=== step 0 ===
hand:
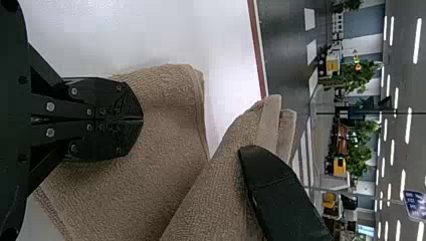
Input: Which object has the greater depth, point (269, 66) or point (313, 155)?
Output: Point (313, 155).
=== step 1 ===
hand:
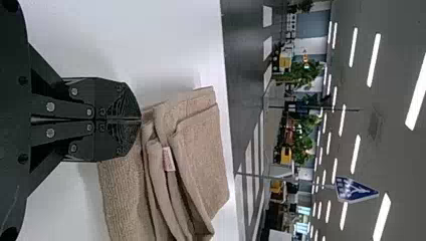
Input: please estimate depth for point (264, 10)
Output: 6.0 m.
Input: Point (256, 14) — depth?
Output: 5.1 m.
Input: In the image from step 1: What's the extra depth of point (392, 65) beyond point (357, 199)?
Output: 1.5 m.
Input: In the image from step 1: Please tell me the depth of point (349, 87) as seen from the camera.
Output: 7.7 m.
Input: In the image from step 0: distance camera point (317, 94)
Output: 6.4 m.
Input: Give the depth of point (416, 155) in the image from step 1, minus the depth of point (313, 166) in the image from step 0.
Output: -2.5 m.
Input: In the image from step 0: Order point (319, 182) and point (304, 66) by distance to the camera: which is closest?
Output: Point (304, 66).
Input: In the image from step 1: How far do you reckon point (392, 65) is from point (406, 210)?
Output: 2.7 m.
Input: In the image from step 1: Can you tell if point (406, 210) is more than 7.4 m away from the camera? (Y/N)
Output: N.
